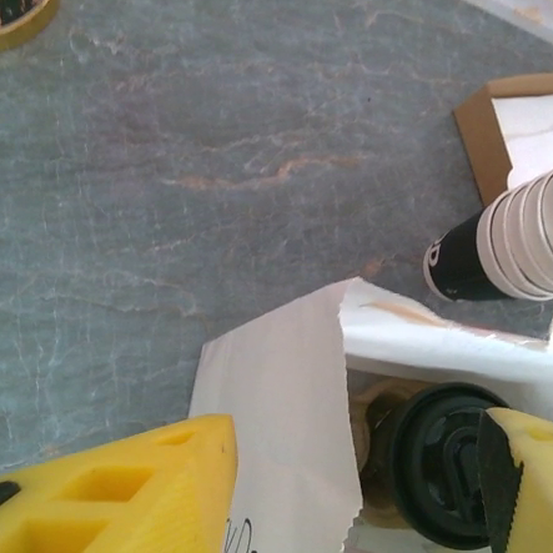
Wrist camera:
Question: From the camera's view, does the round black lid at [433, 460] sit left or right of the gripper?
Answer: right

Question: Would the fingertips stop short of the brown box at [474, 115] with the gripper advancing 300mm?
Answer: yes

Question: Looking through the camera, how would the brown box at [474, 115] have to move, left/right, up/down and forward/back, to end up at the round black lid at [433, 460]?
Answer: left 79mm / down 250mm / back 219mm

